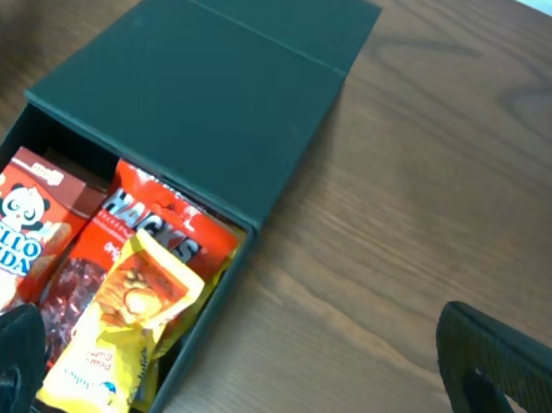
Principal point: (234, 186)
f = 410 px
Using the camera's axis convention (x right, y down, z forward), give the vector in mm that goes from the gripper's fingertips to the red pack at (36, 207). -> (-140, -20, 190)
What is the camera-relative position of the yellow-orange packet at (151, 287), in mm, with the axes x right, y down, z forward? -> (-54, 66, 263)
